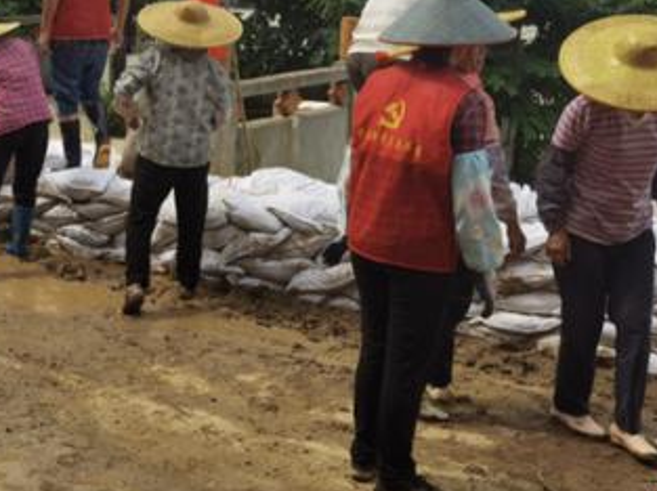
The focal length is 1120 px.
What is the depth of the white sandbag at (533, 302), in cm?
480.9
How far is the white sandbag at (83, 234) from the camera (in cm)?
603.9
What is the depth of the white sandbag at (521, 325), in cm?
479.7
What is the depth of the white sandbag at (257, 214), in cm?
541.0
